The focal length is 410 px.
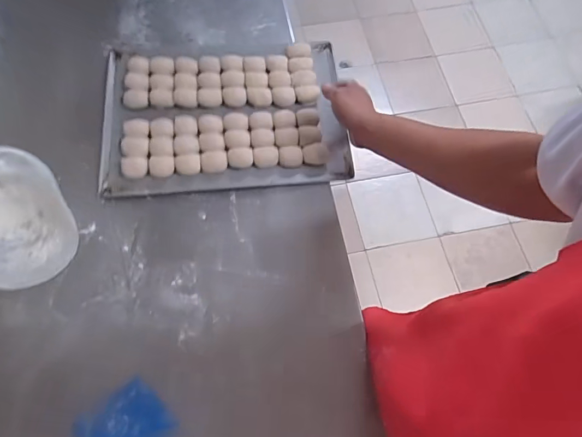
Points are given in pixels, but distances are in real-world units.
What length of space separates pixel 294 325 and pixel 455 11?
2106 mm

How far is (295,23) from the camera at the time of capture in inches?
77.85

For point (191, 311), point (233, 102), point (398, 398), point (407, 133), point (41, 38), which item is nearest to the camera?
point (398, 398)

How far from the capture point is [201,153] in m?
0.742

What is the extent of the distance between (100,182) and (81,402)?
360 millimetres

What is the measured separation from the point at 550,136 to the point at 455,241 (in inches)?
47.70

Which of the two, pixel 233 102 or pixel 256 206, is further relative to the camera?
pixel 233 102

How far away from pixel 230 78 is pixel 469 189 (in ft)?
1.691

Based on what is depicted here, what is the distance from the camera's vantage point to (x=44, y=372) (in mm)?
604

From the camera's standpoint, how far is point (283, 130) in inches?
29.69

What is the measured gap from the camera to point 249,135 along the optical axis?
75.3 centimetres

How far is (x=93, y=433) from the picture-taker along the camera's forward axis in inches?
22.64

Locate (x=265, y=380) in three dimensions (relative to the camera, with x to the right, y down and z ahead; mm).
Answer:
(-37, 238, 597)

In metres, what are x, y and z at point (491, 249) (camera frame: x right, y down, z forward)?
(0.734, 0.115, 1.490)

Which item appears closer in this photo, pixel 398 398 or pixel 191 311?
pixel 398 398

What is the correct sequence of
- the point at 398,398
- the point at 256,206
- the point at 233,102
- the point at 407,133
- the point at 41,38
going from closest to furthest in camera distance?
the point at 398,398
the point at 407,133
the point at 256,206
the point at 233,102
the point at 41,38

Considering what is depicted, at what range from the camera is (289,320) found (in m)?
0.624

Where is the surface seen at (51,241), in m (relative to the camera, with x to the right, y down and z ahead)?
(-0.385, 0.036, 0.653)

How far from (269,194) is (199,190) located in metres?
0.126

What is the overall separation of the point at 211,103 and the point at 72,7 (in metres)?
0.371

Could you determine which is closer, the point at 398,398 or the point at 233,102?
the point at 398,398

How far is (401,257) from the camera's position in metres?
1.518

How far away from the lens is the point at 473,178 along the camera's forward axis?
1.616 feet
